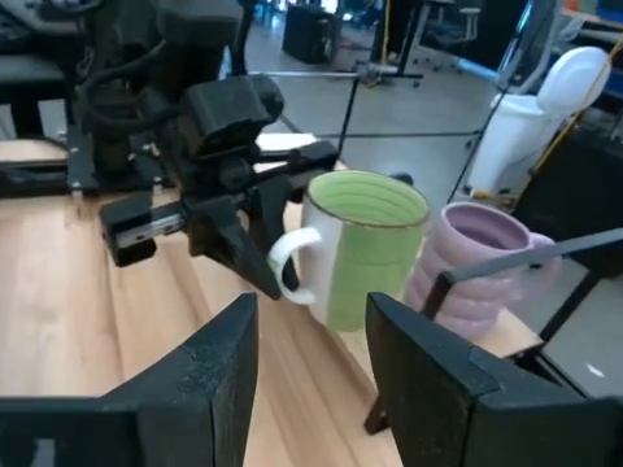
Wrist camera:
Query: Which of the spot at <219, 40> or the spot at <273, 56> is the shorter distance from the camera?
Result: The spot at <219, 40>
Query: Checking: how far is the spot at <238, 173> from my camera right now?
Result: 29.8 centimetres
Query: In this image, is the green mug at <365, 253> over 15 centimetres away from the camera? (yes/no)
Result: Yes
Query: Estimate the camera's range to the spot at <512, 401>.
Result: 5.8 centimetres
Query: What is the distance between the camera and the spot at <304, 234>?
Result: 28.0 centimetres
Query: which is deeper the spot at <444, 289> or the spot at <415, 379>
Result: The spot at <444, 289>
Query: Judging from the image, how far is the spot at <238, 173> from the green mug at <365, 253>?
Result: 10.7 centimetres
